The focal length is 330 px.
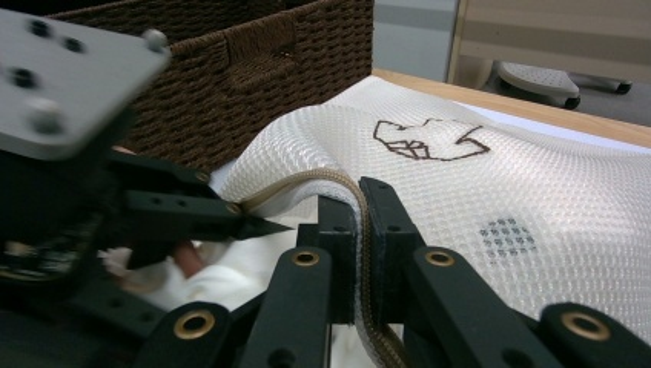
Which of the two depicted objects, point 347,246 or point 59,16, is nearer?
point 347,246

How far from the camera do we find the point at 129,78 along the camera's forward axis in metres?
0.09

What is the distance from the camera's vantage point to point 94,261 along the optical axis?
113mm

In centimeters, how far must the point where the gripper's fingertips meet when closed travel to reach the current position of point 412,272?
4.5

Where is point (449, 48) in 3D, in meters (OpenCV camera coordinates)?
(0.507, -0.553, 1.356)

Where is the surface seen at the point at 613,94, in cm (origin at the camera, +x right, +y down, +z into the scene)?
(136.4, -42.3, 156.7)

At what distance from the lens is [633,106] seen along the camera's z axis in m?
1.47

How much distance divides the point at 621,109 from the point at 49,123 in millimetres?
1959

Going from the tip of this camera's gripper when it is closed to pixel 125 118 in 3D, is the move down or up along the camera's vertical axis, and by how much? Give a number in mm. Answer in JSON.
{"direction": "up", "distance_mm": 26}

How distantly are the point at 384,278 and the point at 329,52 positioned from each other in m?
0.35

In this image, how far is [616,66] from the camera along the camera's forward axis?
1.09m

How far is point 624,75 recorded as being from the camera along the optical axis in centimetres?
109.2

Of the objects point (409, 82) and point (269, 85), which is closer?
point (269, 85)

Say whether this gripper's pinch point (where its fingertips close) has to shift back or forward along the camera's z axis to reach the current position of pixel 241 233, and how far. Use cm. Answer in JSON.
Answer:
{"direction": "forward", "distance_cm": 5.1}

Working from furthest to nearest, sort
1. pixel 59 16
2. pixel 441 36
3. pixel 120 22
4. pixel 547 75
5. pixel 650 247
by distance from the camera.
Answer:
pixel 547 75 → pixel 441 36 → pixel 120 22 → pixel 59 16 → pixel 650 247

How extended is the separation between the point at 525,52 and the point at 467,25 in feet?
0.78

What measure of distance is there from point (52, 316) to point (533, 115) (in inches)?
17.73

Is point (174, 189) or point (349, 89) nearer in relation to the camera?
point (174, 189)

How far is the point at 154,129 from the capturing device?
0.26m

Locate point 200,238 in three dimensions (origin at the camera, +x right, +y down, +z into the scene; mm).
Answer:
(-58, 25, 154)

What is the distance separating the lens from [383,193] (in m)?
0.10

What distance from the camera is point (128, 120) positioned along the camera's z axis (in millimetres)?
102

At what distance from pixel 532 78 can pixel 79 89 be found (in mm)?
1872

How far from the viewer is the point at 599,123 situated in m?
0.37

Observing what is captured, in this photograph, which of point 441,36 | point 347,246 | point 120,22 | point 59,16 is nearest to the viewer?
point 347,246

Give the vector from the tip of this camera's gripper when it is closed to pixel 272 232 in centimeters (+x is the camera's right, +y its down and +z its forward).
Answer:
(-3.4, 1.7, 5.1)

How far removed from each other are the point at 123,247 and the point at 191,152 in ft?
0.55
